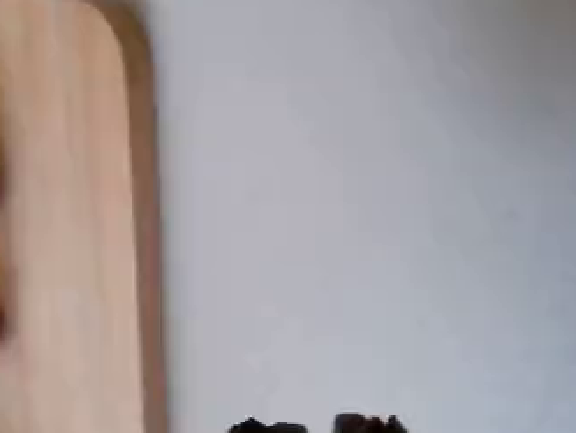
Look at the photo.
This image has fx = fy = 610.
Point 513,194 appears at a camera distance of eleven centimetres.
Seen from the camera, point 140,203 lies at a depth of fifteen centimetres.
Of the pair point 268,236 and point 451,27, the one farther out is point 268,236.
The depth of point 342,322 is fourteen centimetres.
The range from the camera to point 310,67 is twelve centimetres.
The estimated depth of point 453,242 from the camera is twelve centimetres.
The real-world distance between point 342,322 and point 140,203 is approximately six centimetres.
